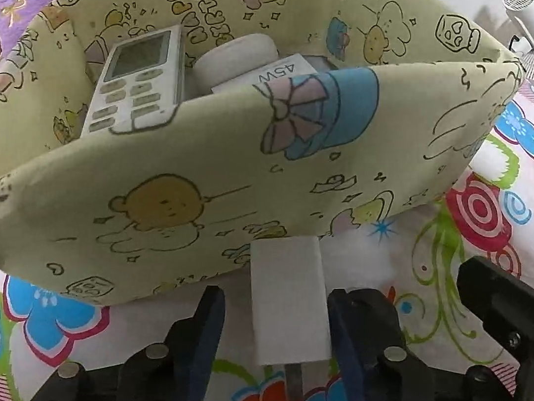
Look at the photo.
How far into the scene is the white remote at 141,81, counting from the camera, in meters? 0.120 m.
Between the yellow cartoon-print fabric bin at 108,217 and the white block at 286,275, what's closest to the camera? The yellow cartoon-print fabric bin.
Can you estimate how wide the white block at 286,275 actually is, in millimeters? 25 mm.
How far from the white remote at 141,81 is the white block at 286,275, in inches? 4.2 in.
